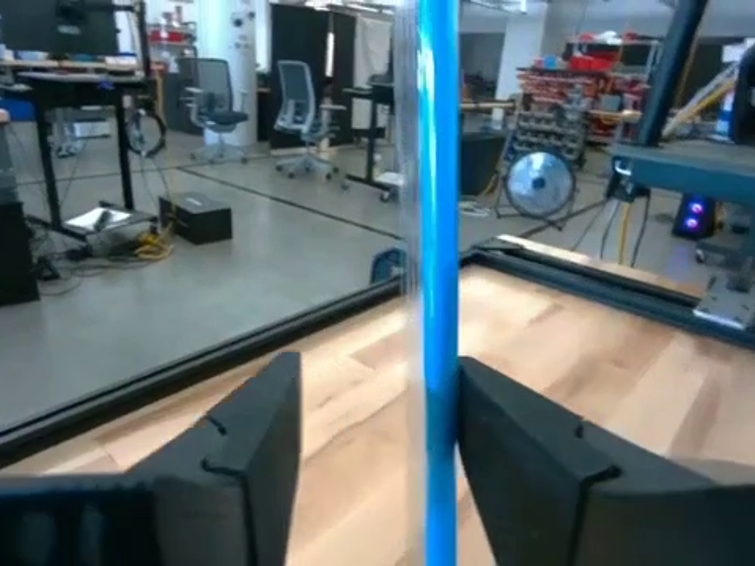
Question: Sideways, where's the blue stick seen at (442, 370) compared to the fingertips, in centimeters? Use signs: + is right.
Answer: +1.0

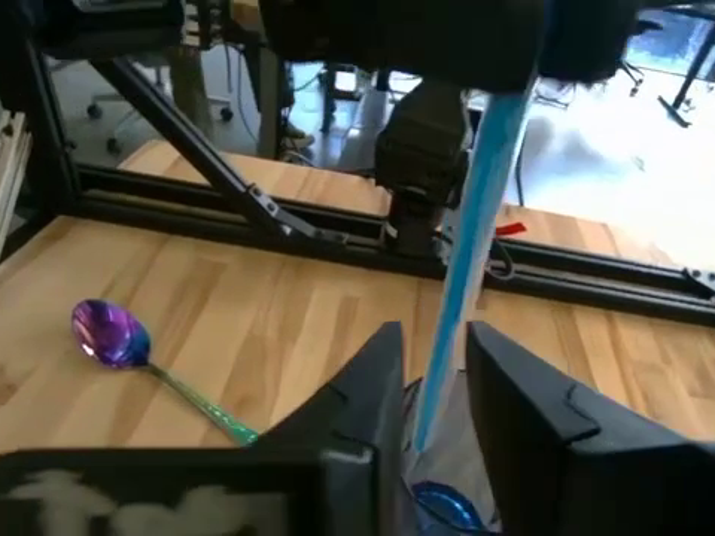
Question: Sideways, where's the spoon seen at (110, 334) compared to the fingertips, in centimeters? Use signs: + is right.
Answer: -22.6

